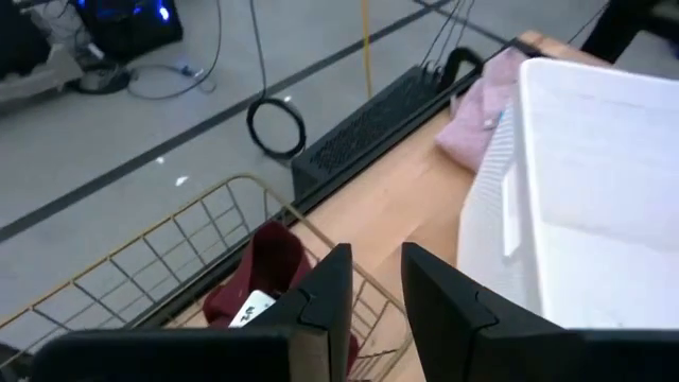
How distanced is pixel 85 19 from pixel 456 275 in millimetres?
2641

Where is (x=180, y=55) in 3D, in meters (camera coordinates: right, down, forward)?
(-1.042, -0.897, 2.203)

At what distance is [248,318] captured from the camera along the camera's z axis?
290 millimetres

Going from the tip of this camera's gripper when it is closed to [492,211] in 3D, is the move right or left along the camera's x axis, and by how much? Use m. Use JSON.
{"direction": "right", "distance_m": 0.124}

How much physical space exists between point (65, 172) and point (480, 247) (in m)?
1.924

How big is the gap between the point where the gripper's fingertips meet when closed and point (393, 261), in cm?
32.5

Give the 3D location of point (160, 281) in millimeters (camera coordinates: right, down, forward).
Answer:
(-689, 331, 1295)

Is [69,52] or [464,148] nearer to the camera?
[464,148]

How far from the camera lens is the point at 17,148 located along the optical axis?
1.672 meters

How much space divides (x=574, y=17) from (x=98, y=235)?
3.442 meters

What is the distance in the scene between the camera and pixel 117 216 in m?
1.467

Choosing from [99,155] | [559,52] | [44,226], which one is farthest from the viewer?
[99,155]

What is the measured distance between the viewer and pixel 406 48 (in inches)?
90.55

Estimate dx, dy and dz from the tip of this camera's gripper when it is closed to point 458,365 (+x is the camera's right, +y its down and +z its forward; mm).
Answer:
(12, 14, -44)

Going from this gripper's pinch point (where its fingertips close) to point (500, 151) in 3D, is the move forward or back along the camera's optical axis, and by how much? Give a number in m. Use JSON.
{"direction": "forward", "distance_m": 0.208}

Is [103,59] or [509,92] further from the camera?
[103,59]

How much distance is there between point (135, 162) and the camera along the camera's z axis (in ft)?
5.410

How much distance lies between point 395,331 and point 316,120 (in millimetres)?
1601

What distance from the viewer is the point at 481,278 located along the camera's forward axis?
30.3 cm

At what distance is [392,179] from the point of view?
0.499 m

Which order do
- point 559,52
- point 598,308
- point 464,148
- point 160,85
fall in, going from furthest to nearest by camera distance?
point 160,85, point 559,52, point 464,148, point 598,308

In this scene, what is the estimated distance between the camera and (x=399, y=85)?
106.9 centimetres

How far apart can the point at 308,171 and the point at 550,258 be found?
0.566 m

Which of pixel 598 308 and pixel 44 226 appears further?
pixel 44 226

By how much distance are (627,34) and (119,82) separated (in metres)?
2.328

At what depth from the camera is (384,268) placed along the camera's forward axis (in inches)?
16.43

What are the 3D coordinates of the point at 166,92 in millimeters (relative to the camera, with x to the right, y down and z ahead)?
(-1022, -590, 1980)
